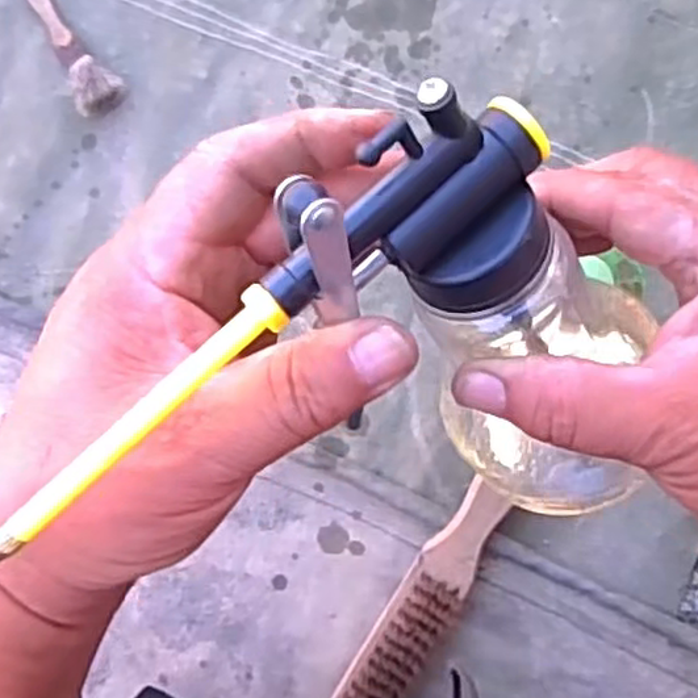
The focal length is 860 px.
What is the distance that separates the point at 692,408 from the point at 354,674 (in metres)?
0.456

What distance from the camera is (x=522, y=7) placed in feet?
2.133

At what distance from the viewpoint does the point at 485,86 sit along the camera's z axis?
2.107 feet

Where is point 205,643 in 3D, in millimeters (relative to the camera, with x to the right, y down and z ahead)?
(-98, 208, 658)

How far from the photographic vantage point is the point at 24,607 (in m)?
0.240

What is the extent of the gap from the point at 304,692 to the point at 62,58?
20.21 inches

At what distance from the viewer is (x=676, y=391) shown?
0.222 meters

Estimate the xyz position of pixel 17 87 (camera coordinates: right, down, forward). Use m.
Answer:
(-0.260, -0.211, 0.703)

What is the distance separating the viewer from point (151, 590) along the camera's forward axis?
2.174ft

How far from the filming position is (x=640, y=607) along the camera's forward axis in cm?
61.7

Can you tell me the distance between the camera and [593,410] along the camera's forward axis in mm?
225

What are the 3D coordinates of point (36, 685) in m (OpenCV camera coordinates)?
(-0.081, 0.088, 0.251)

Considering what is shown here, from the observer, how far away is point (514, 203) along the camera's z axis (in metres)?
0.217

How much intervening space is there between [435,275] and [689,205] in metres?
0.075

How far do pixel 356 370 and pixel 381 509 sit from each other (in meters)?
0.445

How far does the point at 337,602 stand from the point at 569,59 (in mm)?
443

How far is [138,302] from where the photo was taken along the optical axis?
0.743 ft

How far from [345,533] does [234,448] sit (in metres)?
0.453
